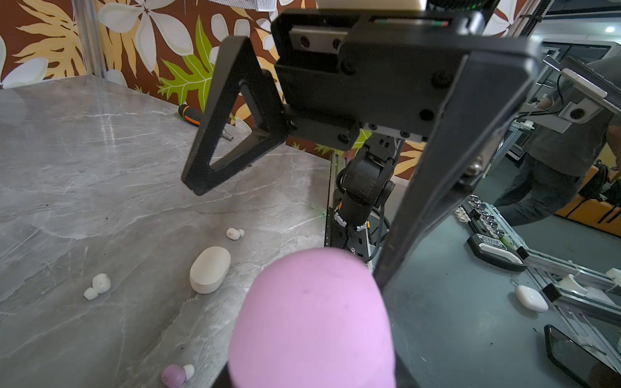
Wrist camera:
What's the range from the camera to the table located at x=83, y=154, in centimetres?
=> Roughly 42.5cm
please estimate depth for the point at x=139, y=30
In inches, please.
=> Roughly 25.7in
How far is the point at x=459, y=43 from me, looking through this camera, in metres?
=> Roughly 0.085m
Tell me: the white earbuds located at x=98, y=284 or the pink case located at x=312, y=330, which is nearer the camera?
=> The pink case
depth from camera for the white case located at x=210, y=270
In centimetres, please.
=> Roughly 30.1cm
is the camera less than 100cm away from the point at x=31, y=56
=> Yes
